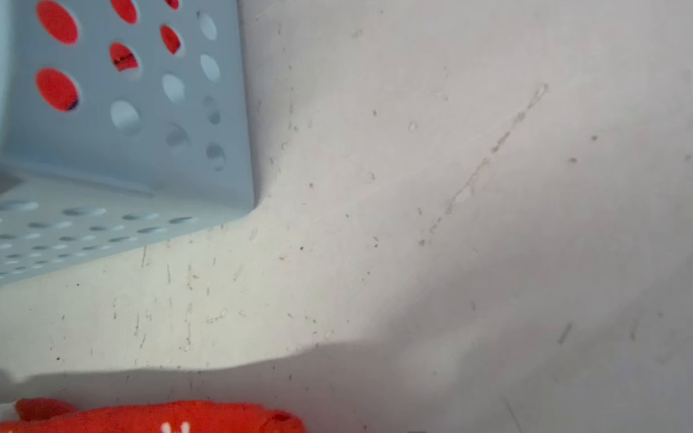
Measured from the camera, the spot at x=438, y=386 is 4.2 in away.
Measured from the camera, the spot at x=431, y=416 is 4.2 in away.
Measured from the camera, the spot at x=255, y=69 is 6.1 in away.
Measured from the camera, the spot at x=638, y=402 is 3.4 in away.
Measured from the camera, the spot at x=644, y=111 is 3.8 in away.
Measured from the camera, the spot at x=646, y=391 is 3.4 in away.
